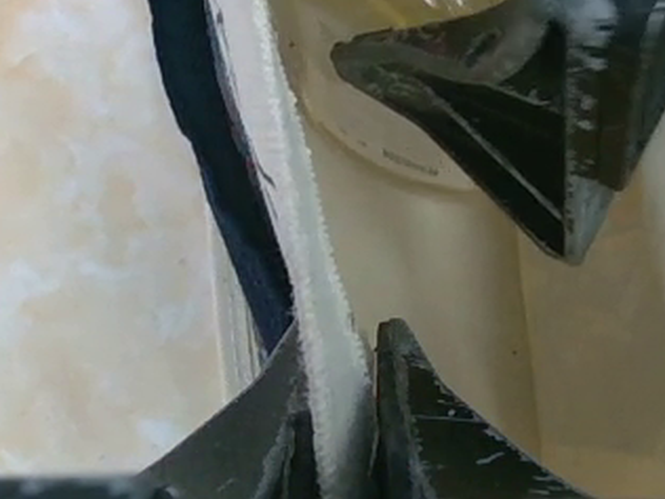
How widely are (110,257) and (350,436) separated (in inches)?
9.41

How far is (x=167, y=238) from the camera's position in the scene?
1.072 feet

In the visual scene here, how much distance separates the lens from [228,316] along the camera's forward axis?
32.6cm

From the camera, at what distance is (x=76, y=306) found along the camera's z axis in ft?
1.042

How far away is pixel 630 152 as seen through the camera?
0.122m

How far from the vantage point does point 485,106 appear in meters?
0.176

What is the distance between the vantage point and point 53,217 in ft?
1.053

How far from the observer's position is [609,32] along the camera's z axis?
0.098 m

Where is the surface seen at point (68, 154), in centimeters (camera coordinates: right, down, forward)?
(-10.4, -3.7, 32.6)

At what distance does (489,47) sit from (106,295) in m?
0.211

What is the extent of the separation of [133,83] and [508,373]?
0.621 ft

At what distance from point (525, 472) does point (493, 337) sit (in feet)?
0.778

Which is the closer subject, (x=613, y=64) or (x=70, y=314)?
(x=613, y=64)

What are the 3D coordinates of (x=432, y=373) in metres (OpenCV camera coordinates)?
(0.015, 0.018, 0.123)

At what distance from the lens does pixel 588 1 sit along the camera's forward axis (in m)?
0.099

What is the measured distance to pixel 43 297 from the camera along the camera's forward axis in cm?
31.6

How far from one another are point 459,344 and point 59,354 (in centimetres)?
15.3

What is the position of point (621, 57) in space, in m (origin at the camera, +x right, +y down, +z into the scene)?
(0.036, -0.024, 0.100)

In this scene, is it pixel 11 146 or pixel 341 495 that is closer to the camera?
pixel 341 495

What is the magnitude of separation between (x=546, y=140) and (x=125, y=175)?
0.667 ft

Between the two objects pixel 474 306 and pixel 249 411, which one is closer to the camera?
pixel 249 411
